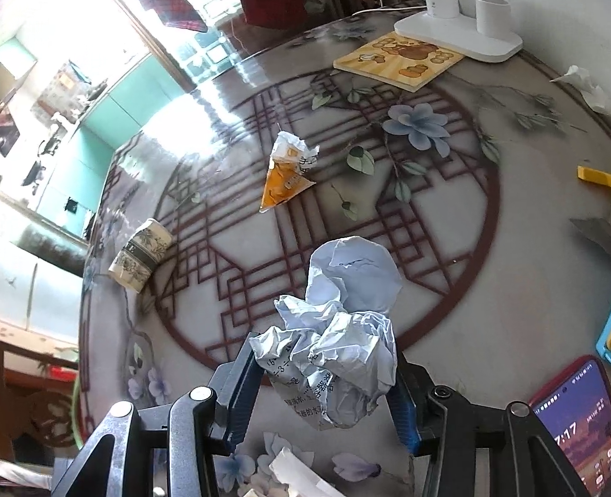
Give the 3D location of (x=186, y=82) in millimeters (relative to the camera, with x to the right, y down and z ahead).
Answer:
(-493, -683, 921)

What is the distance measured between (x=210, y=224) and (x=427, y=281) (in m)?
0.24

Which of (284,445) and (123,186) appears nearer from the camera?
(284,445)

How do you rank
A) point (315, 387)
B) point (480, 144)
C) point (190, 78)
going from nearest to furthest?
point (315, 387), point (480, 144), point (190, 78)

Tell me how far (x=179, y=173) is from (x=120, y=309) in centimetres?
22.2

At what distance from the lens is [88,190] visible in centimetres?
184.2

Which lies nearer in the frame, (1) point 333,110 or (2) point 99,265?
(1) point 333,110

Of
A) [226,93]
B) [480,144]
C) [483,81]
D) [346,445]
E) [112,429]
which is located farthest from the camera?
[226,93]

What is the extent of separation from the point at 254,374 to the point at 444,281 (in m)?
0.16

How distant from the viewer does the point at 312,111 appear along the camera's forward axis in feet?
1.09

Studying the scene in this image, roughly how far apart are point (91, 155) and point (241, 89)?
2507 mm

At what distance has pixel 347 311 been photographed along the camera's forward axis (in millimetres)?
108

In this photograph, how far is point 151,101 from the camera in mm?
2053

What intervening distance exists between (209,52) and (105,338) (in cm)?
107.2

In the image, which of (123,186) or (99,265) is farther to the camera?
(123,186)

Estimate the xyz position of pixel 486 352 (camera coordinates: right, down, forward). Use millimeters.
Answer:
(129, 73, 158)

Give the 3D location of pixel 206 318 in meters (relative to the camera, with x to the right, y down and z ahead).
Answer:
(-0.099, 0.069, 0.260)

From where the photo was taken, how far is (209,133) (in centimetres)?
41.1

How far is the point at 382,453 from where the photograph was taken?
15.5cm

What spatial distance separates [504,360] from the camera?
15.0 centimetres

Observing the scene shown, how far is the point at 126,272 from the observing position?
284mm

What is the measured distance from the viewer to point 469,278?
0.606 feet

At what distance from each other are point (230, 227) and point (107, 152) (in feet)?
9.39
